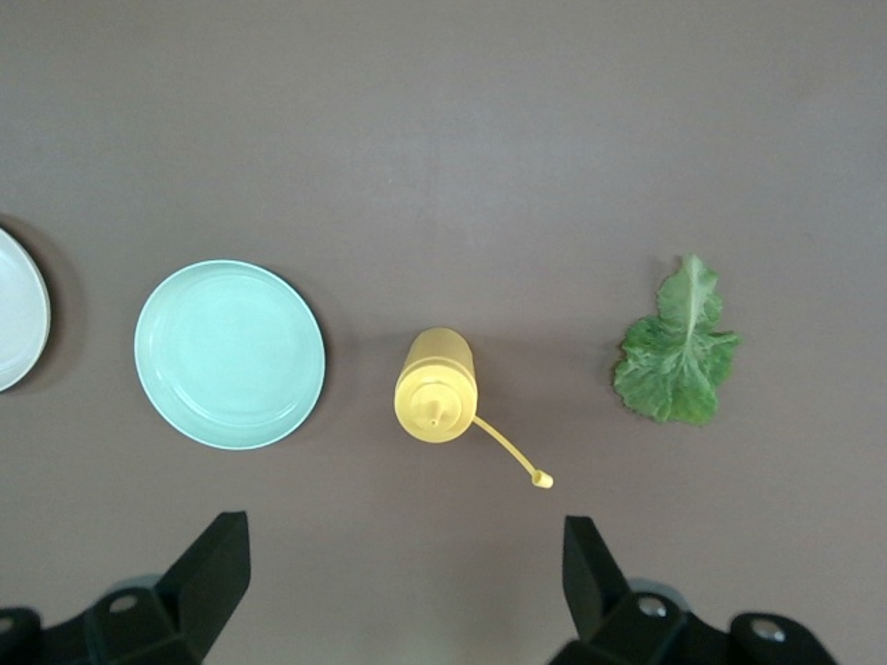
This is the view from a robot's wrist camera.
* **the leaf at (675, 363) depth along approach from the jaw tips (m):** 0.369
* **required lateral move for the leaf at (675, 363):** right
